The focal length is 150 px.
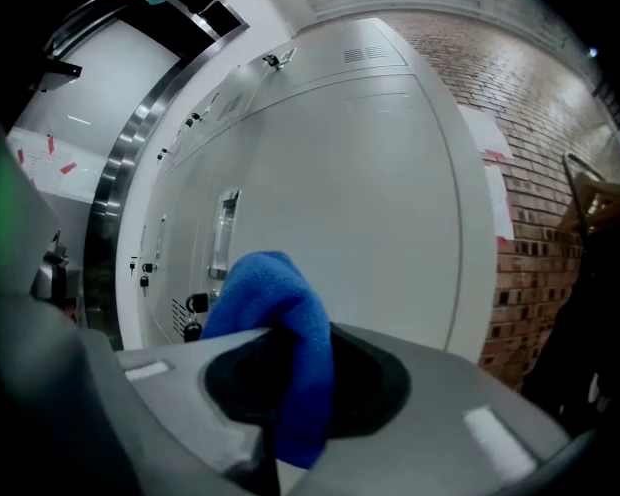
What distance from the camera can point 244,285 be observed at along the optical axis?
0.087 m

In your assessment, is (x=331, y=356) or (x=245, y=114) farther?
(x=245, y=114)

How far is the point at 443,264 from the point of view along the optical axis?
0.081 meters

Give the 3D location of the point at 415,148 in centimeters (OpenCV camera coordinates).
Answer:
(8.5, -8.1, 9.5)

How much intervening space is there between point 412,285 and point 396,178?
7.9 cm

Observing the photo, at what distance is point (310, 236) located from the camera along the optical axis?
0.399ft

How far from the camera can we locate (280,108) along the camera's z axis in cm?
16.6

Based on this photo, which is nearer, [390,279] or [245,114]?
[390,279]

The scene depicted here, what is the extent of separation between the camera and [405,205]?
95mm

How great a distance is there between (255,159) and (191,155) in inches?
10.72

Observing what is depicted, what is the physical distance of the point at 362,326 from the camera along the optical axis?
0.097 m

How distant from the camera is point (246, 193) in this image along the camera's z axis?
6.33 inches

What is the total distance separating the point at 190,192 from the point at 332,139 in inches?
10.58

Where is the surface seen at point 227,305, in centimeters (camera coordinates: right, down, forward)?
(-5.1, 3.6, 8.4)

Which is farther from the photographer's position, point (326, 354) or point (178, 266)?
point (178, 266)

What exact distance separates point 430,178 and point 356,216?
0.213ft

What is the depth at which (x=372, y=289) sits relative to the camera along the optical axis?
0.098 meters
